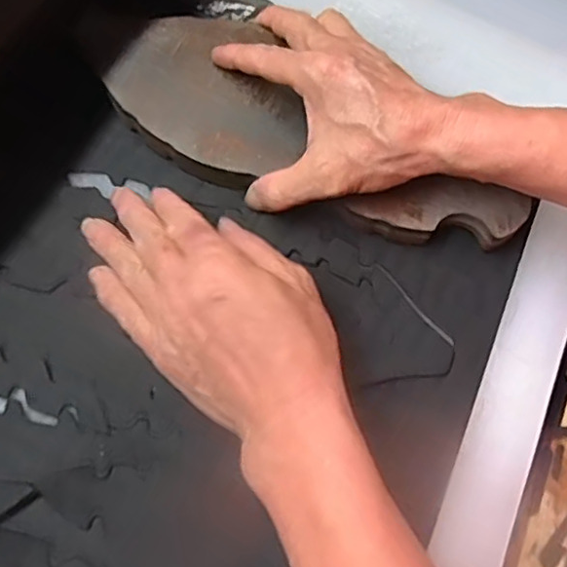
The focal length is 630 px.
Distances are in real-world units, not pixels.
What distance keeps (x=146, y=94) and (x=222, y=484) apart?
0.765 ft

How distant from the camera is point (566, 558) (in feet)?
1.239

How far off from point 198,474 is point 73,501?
61 millimetres

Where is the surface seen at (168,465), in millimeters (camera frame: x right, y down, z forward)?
(-59, 93, 343)

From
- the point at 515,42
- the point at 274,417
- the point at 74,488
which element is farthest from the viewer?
the point at 515,42

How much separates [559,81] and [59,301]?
15.19 inches

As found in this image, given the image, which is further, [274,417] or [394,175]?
[394,175]

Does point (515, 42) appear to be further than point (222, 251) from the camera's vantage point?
Yes

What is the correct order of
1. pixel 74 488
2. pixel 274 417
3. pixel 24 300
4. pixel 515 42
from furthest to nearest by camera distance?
pixel 515 42, pixel 24 300, pixel 74 488, pixel 274 417

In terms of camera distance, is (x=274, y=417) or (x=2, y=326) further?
(x=2, y=326)

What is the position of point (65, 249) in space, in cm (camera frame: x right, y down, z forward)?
(-12.6, -2.0, 37.6)

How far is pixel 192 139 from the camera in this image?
1.259 ft

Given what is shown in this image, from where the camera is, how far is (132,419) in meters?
0.345

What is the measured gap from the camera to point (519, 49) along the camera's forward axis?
0.462m

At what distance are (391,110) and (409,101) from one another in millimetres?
12

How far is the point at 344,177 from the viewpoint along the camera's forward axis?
13.67 inches

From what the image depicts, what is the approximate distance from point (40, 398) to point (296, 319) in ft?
0.476

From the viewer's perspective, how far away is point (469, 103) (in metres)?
0.335

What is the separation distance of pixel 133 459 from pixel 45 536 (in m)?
0.051

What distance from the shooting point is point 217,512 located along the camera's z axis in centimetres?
34.1

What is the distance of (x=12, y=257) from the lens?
376 mm

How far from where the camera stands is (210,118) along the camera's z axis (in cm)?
38.9

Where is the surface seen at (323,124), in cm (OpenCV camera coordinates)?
(2.3, -9.0, 34.8)
